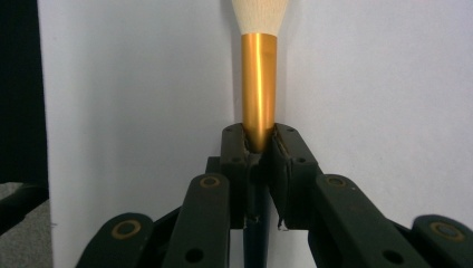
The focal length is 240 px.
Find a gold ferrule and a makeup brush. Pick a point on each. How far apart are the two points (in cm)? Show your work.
Gold ferrule: pixel (258, 42), depth ≈ 8.5 cm
Makeup brush: pixel (260, 13), depth ≈ 8.3 cm
Gap in the image plane ≈ 0.9 cm
Depth gap = 8.5 - 8.3 = 0.2 cm
Straight-line distance = sqrt(gap in the image plane^2 + depth gap^2) = sqrt(0.9^2 + 0.2^2) = 0.9 cm
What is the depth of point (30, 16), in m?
0.11
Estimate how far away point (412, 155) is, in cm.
11.2
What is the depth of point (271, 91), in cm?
9.1
